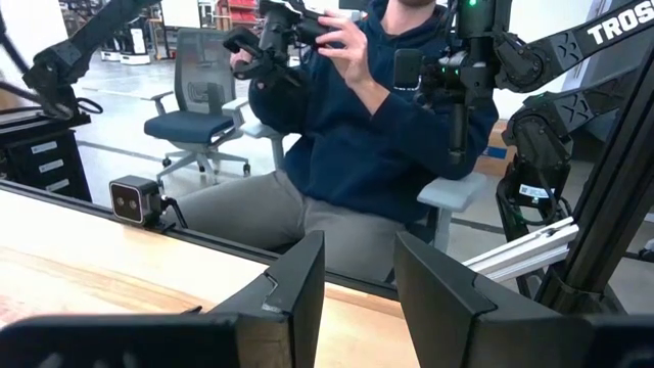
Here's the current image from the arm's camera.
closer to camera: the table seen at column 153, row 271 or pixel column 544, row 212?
table seen at column 153, row 271
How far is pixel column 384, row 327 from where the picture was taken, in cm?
31.7
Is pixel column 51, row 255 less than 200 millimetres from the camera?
nope
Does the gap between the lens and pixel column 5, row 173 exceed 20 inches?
yep
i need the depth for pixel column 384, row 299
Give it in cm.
34.3
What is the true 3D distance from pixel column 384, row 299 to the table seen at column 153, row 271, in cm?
25.8
